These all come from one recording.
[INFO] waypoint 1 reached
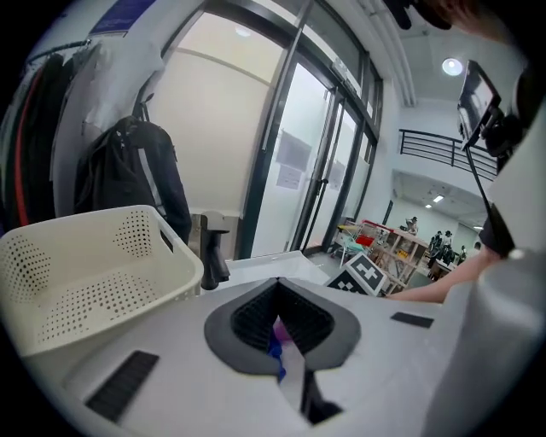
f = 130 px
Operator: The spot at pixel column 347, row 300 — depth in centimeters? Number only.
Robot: 7
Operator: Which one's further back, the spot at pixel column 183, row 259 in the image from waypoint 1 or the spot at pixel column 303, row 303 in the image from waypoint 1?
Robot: spot at pixel column 183, row 259 in the image from waypoint 1
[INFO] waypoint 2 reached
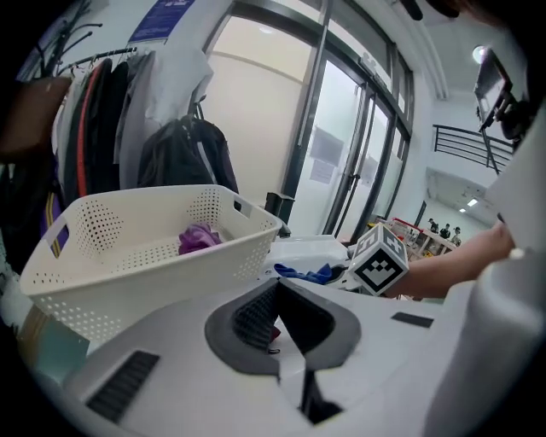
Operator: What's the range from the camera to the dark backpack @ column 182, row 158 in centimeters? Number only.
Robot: 35
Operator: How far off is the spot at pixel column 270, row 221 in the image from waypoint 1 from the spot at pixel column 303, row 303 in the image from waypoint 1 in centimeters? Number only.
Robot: 130
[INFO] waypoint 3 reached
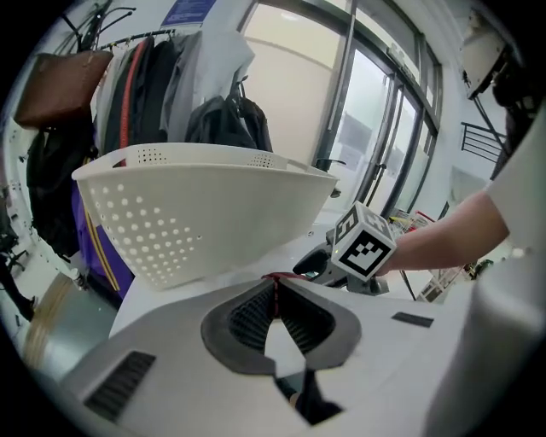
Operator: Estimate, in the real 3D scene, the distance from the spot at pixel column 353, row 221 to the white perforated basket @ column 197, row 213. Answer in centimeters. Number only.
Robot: 18
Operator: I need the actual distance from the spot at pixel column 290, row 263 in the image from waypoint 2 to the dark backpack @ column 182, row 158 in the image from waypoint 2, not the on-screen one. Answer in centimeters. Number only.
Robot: 48
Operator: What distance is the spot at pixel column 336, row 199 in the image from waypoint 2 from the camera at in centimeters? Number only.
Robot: 154
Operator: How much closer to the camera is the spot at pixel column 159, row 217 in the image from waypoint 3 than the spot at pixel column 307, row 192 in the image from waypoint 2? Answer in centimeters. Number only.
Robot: 127
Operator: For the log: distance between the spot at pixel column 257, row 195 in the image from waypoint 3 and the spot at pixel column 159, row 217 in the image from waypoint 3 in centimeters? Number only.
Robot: 9
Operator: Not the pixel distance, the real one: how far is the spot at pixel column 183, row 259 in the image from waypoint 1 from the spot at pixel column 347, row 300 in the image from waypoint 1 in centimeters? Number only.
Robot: 19
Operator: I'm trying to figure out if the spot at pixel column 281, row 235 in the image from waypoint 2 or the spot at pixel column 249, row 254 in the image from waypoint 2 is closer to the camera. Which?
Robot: spot at pixel column 249, row 254 in the image from waypoint 2
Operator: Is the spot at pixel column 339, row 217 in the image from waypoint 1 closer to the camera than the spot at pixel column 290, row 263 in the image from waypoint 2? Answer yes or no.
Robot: No.
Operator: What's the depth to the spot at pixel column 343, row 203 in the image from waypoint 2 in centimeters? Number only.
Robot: 158
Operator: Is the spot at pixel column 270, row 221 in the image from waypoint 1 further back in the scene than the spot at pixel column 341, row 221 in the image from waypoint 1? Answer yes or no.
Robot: No.
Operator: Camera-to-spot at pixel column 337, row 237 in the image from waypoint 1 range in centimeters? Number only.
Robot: 229
